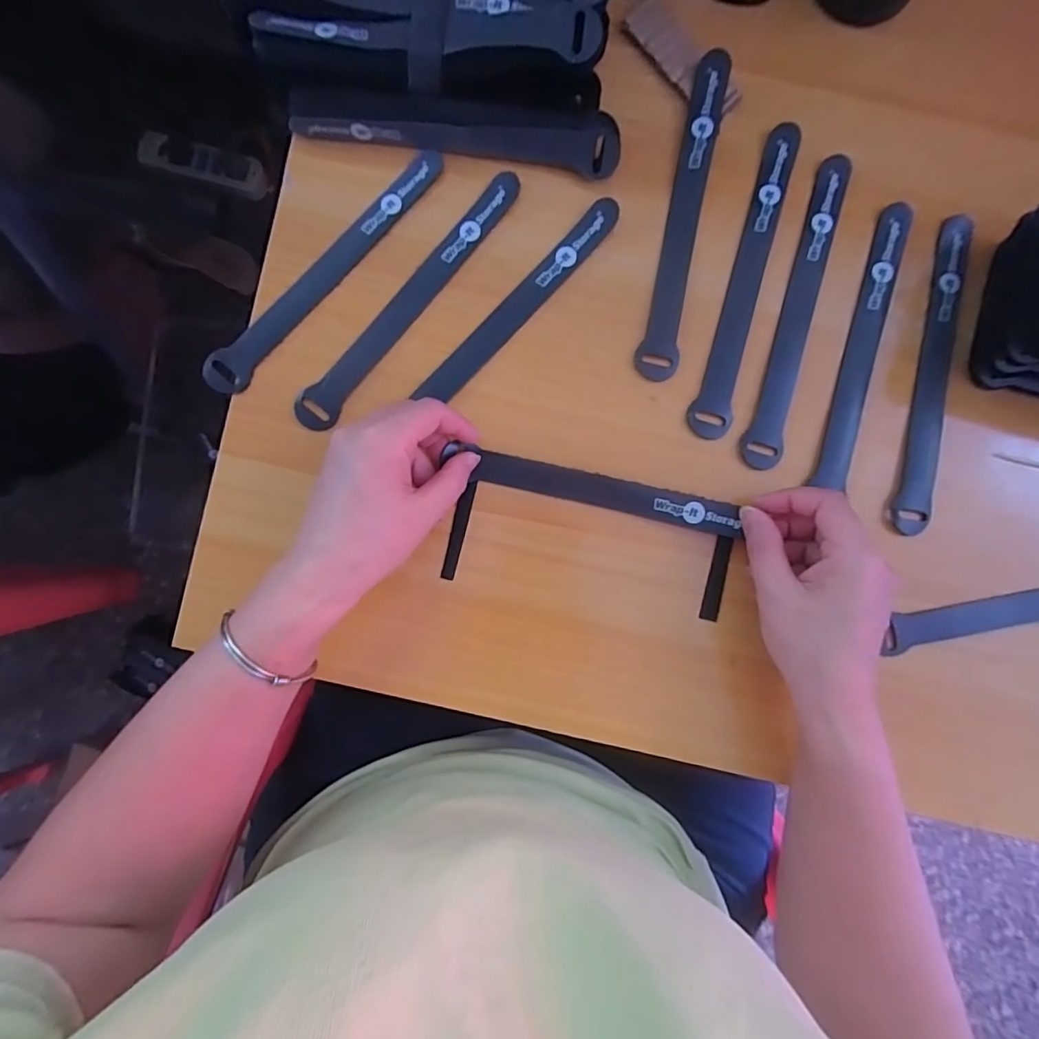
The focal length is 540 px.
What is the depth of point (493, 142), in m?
0.318
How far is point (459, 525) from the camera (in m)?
0.329
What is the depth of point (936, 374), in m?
0.329
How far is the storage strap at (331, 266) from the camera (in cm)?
34.2
